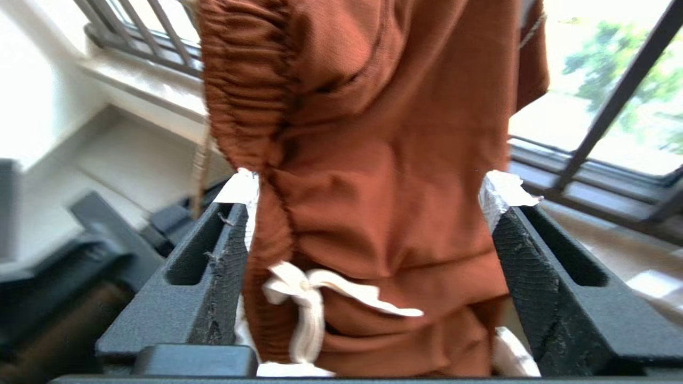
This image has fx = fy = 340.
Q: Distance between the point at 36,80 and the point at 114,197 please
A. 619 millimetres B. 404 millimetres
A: B. 404 millimetres
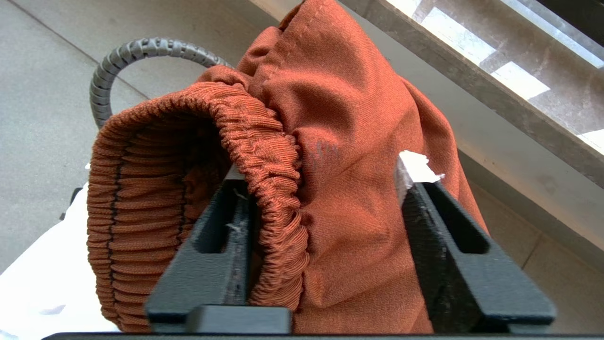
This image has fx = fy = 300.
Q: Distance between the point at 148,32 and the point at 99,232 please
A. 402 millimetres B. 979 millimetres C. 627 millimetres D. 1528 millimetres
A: C. 627 millimetres
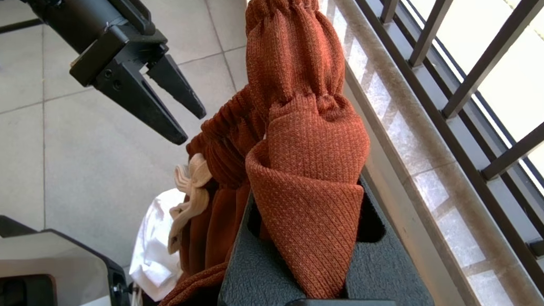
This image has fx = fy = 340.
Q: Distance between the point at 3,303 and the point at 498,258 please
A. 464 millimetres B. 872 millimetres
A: B. 872 millimetres
